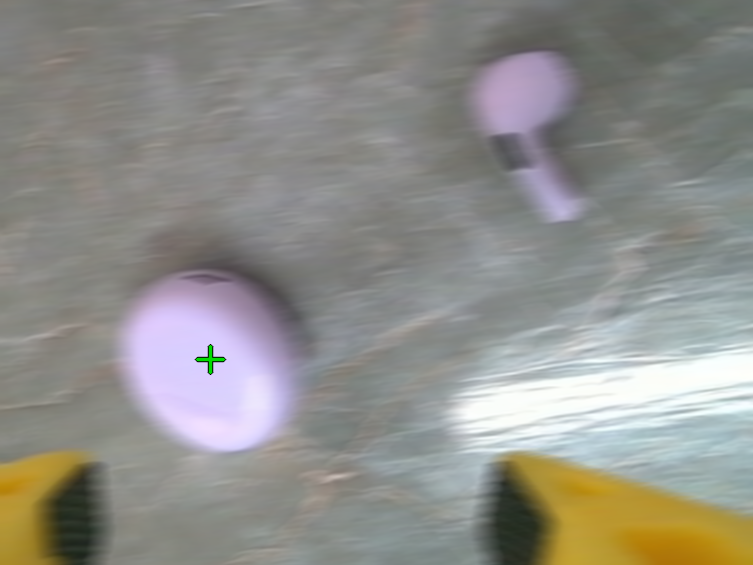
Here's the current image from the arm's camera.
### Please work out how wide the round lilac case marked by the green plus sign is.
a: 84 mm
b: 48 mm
b: 48 mm

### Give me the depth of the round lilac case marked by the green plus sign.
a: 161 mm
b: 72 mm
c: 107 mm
a: 161 mm

